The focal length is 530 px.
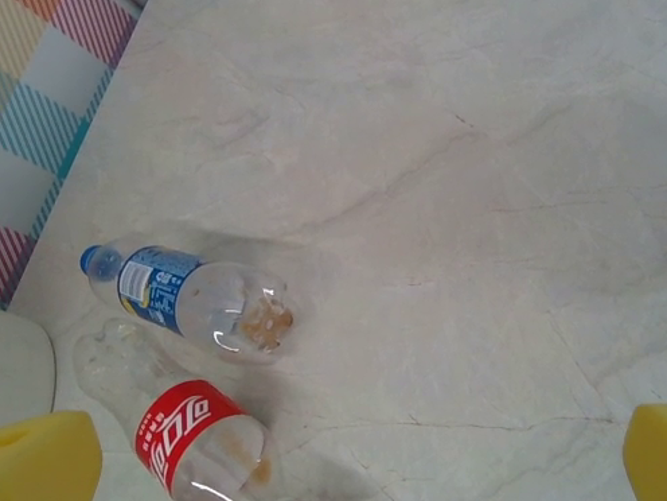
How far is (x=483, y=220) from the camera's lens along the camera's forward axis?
309mm

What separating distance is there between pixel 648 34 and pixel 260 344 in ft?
0.96

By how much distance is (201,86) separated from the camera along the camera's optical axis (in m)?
0.55

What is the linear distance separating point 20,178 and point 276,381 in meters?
0.51

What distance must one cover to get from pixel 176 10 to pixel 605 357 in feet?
2.06

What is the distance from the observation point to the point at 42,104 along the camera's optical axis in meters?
0.69

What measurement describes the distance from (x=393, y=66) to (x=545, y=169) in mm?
157

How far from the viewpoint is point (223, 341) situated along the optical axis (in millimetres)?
318

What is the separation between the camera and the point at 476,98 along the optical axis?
343 millimetres

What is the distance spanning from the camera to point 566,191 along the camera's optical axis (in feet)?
0.94

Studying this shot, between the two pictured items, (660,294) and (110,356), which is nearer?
(660,294)

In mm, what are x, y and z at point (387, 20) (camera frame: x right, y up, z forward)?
(44, 186, 421)

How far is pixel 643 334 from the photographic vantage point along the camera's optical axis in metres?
0.24

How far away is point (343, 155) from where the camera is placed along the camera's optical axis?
394 millimetres

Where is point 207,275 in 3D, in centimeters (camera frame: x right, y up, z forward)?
(-8.0, -1.6, 34.3)

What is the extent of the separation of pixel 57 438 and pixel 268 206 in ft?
1.12

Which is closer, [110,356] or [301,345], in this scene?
[301,345]

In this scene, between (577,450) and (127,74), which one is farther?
(127,74)

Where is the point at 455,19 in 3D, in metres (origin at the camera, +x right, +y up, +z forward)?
(0.089, 0.170, 0.379)

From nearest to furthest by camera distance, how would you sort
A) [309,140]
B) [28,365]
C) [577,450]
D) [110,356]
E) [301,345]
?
[577,450], [301,345], [110,356], [309,140], [28,365]

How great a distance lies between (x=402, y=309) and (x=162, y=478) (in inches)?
6.58

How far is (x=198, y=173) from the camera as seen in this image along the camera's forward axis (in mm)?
494

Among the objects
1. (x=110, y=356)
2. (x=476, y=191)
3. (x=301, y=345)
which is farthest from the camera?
(x=110, y=356)
